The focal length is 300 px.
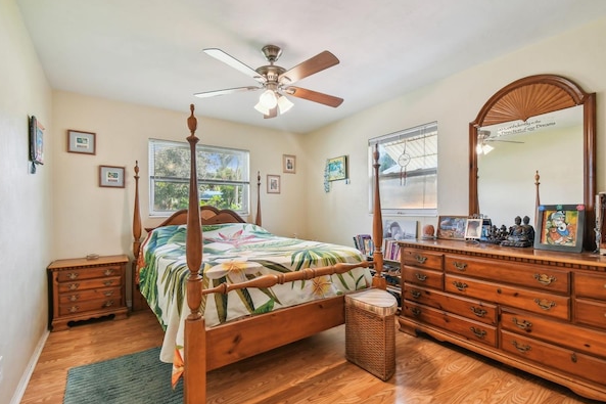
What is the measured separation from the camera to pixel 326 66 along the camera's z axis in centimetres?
198

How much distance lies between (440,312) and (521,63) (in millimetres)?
2163

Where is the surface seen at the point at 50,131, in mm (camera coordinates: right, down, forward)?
(-2602, -726, 3061)

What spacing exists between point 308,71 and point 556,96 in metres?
1.92

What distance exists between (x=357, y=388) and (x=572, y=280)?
147 centimetres

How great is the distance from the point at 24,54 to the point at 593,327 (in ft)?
13.3

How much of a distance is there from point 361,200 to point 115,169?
3.06m

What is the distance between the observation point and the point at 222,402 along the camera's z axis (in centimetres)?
179

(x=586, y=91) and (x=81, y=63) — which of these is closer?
(x=586, y=91)

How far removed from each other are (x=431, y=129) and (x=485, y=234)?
1.27m

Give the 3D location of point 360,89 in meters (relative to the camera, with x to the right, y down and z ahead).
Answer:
(0.62, -1.22, 3.22)

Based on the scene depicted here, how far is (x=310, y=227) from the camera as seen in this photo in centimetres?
492

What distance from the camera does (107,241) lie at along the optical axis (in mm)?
3444

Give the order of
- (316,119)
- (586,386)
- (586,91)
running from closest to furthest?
(586,386), (586,91), (316,119)

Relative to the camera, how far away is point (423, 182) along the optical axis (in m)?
3.28

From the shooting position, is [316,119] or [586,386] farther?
[316,119]

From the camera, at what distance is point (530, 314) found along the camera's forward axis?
1.94 metres

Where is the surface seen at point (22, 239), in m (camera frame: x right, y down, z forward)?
(-1.91, 0.26, 2.01)

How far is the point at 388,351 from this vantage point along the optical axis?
200 centimetres

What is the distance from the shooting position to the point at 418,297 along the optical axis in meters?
2.61

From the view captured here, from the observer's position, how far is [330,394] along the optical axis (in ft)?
6.05

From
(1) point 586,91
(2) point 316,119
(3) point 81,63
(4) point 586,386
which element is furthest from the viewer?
(2) point 316,119

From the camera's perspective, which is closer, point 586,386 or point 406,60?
point 586,386
